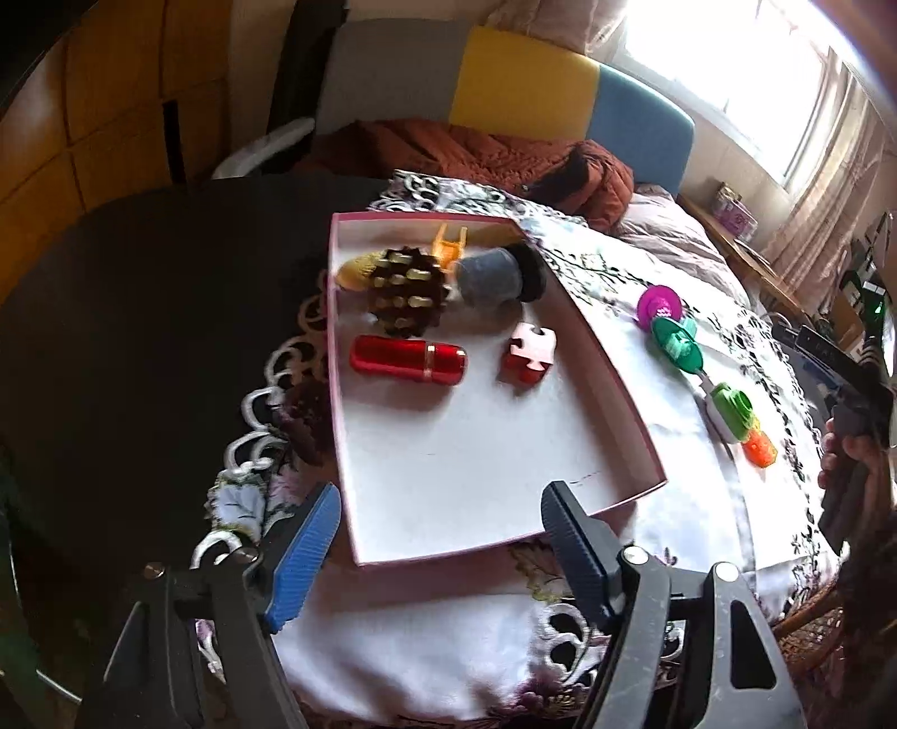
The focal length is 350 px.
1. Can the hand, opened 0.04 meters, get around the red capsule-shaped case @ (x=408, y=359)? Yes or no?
Yes.
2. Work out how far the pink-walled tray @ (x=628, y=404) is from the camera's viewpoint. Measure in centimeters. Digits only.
21.5
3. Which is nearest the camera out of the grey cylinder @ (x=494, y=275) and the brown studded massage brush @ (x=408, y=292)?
brown studded massage brush
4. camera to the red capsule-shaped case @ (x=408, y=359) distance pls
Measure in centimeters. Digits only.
21.0
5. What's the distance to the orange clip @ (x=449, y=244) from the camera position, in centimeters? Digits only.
28.2
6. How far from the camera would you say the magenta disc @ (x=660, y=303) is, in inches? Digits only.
12.5
